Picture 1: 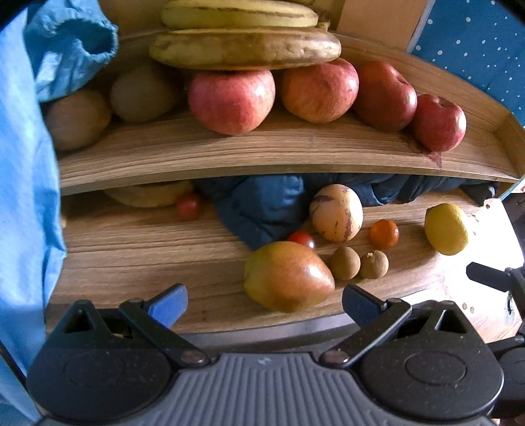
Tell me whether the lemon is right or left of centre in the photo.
right
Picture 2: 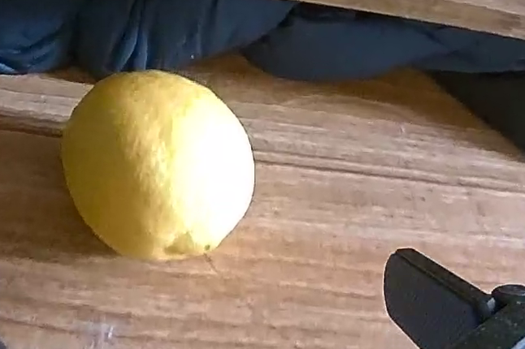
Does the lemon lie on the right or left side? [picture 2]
left
